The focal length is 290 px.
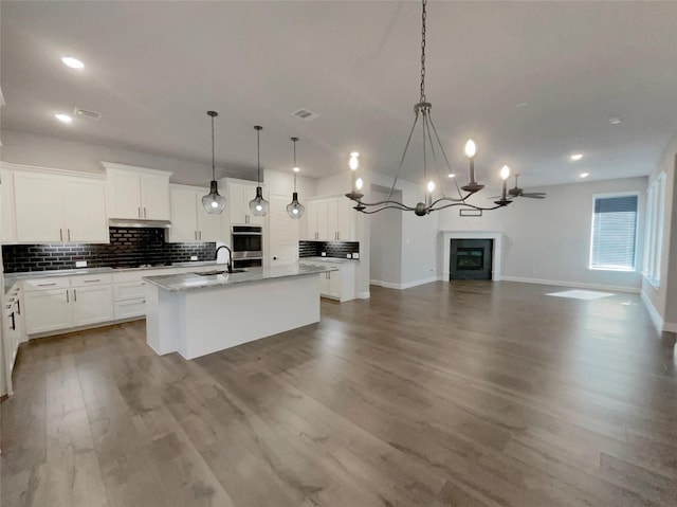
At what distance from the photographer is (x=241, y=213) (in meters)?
5.86

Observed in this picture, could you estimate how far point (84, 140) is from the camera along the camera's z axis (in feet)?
14.5

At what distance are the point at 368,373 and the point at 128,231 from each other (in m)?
4.79

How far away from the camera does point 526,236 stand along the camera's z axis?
28.9 feet

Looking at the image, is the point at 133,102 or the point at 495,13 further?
the point at 133,102

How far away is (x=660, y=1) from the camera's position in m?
1.79

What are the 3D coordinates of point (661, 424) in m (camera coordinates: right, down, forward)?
(2.47, 1.31, 2.19)

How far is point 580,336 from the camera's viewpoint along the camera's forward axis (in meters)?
4.11

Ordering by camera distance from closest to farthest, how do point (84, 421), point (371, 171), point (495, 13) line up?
1. point (495, 13)
2. point (84, 421)
3. point (371, 171)

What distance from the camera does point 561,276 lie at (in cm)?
830

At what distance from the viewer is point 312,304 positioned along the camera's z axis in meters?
4.72

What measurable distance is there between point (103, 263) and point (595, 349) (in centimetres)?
735

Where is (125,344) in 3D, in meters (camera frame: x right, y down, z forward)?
(-2.83, 1.21, 3.81)

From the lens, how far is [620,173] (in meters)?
6.69

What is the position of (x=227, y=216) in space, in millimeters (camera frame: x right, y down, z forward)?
(-2210, -740, 5738)

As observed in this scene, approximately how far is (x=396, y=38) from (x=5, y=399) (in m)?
4.45

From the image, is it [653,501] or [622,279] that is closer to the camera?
[653,501]

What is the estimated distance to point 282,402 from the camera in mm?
2498

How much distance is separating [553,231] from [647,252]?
214 cm

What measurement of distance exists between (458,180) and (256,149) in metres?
5.36

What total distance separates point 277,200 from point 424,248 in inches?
188

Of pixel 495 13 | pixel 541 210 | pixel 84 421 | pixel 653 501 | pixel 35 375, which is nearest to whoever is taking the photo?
pixel 653 501
